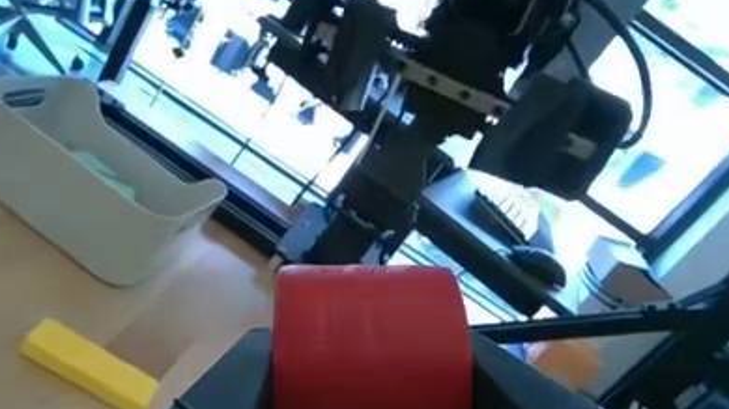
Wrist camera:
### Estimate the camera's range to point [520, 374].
approx. 8.6 centimeters

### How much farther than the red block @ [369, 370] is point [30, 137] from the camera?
approx. 37.0 centimeters

